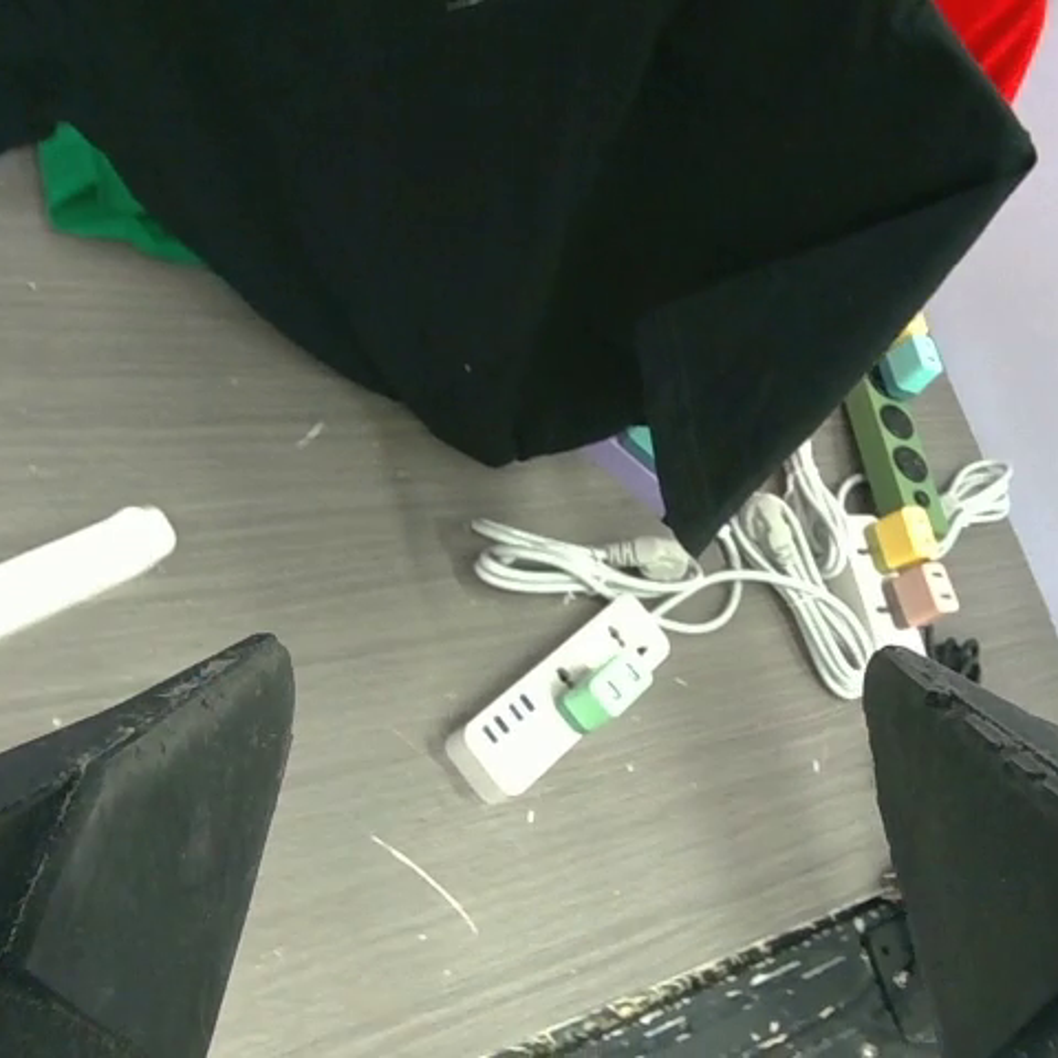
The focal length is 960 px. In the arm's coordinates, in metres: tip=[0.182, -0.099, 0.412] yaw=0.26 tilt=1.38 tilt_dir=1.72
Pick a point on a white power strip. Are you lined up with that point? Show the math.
White power strip: pixel (516, 739)
Where the gripper would land if it went straight down: (181, 907)
Error right in the image ≈ 0.160 m
Error up in the image ≈ 0.097 m
Image right, in the arm's axes = (cos(yaw), sin(yaw)) = (cos(0.26), sin(0.26)) = (0.966, 0.257)
Image up, in the arm's axes = (-sin(yaw), cos(yaw)) = (-0.257, 0.966)
Move = error right × image right + error up × image up = 0.160 × (0.966, 0.257) + 0.097 × (-0.257, 0.966) = (0.130, 0.135) m
New position = tip + move = (0.182, -0.099) + (0.130, 0.135) = (0.312, 0.036) m
Length of the move = √(0.130² + 0.135²) = 0.187 m
Lined up (within 0.02 m)? 0.187 ≥ 0.02, so no
